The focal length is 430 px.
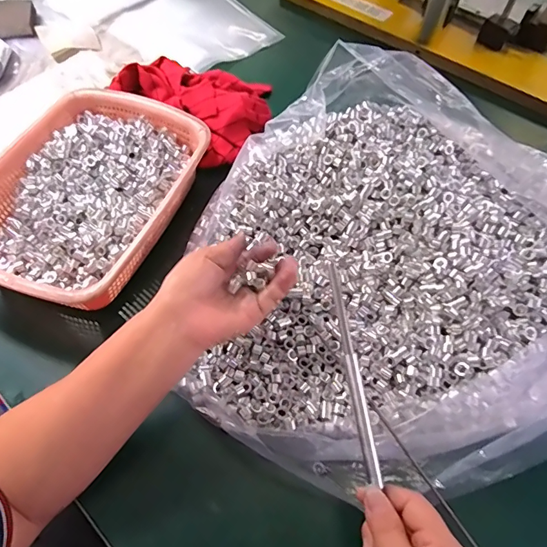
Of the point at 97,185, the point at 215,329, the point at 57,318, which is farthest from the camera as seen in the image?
the point at 97,185

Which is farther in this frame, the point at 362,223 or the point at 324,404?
the point at 362,223

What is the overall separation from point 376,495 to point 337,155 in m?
0.37

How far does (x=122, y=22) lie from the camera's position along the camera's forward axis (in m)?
0.76

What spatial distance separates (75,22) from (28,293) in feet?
1.94

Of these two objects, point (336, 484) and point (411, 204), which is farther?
point (411, 204)

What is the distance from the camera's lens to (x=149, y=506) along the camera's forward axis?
0.37 metres

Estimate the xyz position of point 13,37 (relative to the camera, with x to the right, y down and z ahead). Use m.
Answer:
(-0.451, -0.409, 0.714)

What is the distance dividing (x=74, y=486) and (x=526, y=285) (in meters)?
0.46

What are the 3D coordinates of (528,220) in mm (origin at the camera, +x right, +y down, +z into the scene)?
(280, -59, 498)

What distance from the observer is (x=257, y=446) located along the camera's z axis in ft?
1.29

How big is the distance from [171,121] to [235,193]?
0.437 feet

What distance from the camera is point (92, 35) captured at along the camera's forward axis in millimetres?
722

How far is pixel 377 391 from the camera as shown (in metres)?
0.41

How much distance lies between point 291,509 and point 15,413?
0.832 ft

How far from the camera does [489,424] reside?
390 mm

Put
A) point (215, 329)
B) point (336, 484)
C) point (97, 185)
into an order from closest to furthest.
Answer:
point (215, 329) < point (336, 484) < point (97, 185)

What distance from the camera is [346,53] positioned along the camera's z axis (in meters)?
0.47

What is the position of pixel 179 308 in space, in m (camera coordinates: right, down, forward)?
(-0.077, 0.029, 0.343)

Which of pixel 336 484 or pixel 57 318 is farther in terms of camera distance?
pixel 57 318

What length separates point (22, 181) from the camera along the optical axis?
0.50 meters

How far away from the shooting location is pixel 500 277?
0.45 metres

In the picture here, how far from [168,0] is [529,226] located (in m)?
0.73
